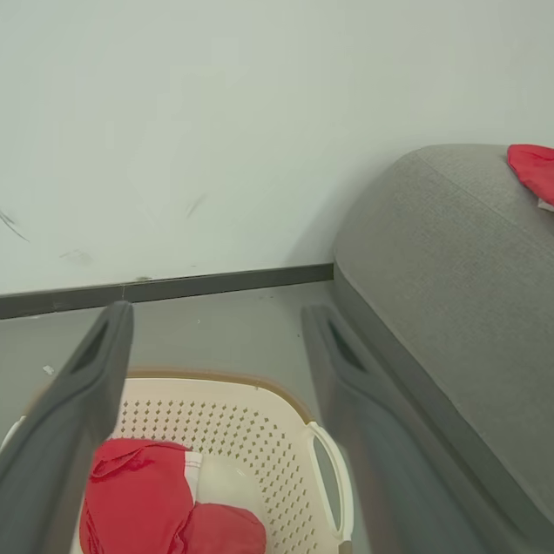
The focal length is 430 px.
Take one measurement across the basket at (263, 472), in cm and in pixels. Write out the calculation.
Physical size ≈ 23.8 cm
Edge pixels: (151, 369), (351, 553)
Size in the image = √((351 - 151)² + (553 - 369)²) = 272 px
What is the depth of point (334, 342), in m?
0.089
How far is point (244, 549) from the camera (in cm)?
40.7
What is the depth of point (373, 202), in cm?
65.3
